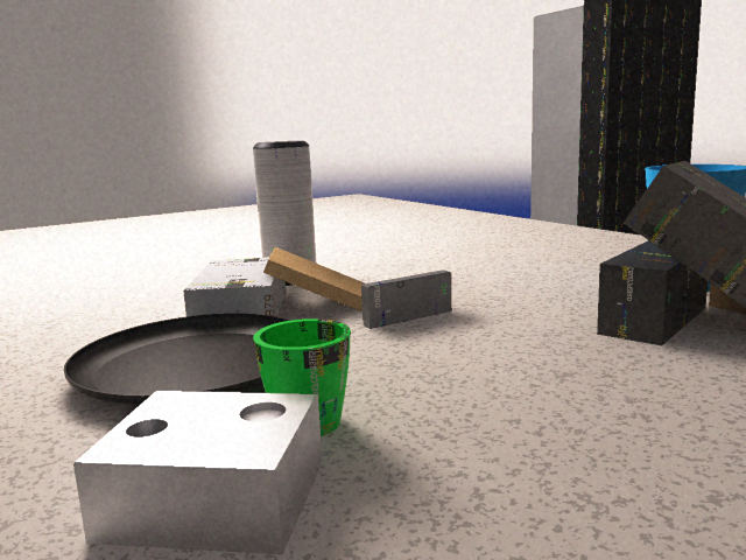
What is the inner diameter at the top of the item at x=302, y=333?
4 centimetres

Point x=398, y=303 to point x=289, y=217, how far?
17 centimetres

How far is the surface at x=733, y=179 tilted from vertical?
7 deg

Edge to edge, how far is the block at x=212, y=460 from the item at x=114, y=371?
4 centimetres

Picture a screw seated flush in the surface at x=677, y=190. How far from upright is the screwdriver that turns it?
90 deg

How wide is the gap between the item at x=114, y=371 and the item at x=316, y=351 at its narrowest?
2 centimetres

